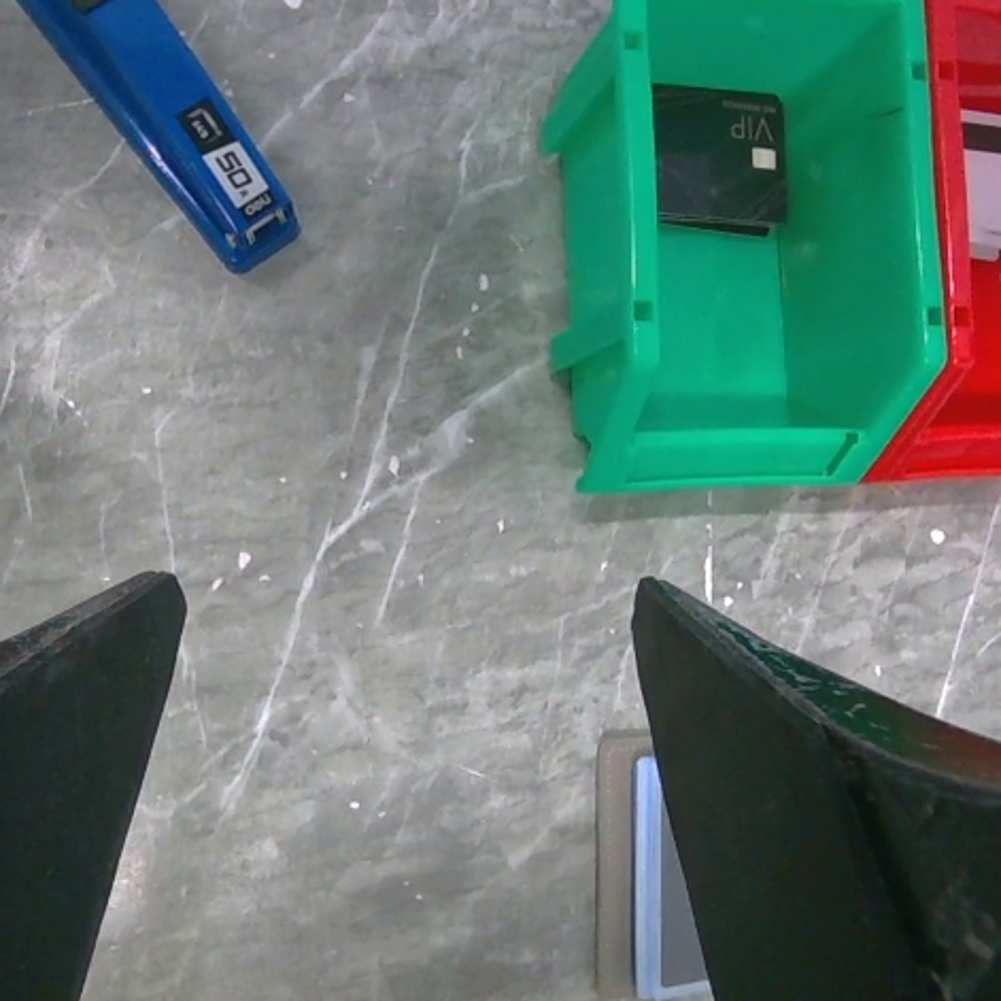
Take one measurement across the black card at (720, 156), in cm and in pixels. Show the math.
True size: about 5.8 cm
Edges: (718, 89), (723, 227)
Apparent size = sqrt((723 - 718)^2 + (227 - 89)^2) = 138 px
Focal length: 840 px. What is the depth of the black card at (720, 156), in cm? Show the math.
Distance from the camera = focal length * true size / apparent size = 840 * 5.8 / 138 = 35.3 cm
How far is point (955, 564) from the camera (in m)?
0.380
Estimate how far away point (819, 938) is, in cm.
8.4
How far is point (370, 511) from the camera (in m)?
0.323
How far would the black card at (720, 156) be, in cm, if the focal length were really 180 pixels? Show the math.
Distance from the camera = focal length * true size / apparent size = 180 * 5.8 / 138 = 7.6 cm
